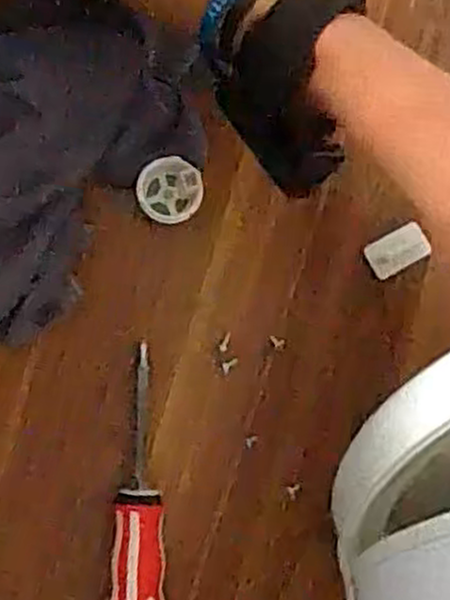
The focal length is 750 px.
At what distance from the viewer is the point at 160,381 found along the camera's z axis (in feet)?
1.352

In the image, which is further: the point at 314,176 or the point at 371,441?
the point at 314,176

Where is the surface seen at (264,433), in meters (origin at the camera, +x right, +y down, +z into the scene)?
(0.020, 0.069, 0.420)

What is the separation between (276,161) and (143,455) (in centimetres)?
16.9

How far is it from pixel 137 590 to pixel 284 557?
0.088 m

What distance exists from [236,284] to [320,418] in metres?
0.086

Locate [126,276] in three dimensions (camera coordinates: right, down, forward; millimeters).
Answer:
(-53, -13, 404)

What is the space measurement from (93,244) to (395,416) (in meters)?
0.178

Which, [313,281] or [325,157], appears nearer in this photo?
[325,157]

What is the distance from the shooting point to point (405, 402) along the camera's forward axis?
0.993 ft

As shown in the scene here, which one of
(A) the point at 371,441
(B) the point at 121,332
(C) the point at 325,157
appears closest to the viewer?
(A) the point at 371,441

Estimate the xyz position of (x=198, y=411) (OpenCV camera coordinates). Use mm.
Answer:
(-15, 58, 414)

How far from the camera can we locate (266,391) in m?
0.419

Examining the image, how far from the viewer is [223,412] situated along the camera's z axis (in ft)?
1.363

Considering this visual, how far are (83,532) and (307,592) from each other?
0.125 metres

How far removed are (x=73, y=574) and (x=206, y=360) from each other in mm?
126

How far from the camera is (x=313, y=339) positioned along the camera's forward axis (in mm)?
428

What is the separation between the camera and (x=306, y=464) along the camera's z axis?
1.401 ft

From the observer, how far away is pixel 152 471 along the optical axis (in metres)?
0.409

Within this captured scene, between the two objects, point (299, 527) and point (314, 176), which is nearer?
point (314, 176)

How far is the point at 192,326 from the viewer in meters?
0.413

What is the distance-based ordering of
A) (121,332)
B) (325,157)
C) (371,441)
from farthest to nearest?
1. (121,332)
2. (325,157)
3. (371,441)

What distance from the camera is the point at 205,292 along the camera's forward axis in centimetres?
41.3
